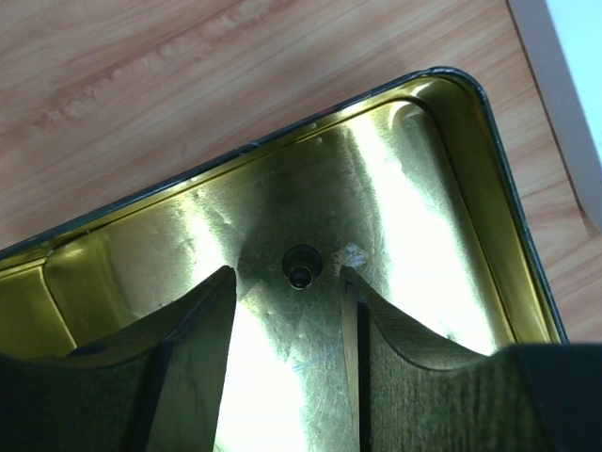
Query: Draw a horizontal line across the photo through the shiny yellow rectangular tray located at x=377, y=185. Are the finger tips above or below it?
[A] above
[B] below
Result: B
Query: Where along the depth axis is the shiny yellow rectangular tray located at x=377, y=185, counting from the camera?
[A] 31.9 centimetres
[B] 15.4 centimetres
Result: B
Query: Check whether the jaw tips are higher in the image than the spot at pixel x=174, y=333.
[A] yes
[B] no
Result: A
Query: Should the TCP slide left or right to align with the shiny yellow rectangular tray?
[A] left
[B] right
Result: B
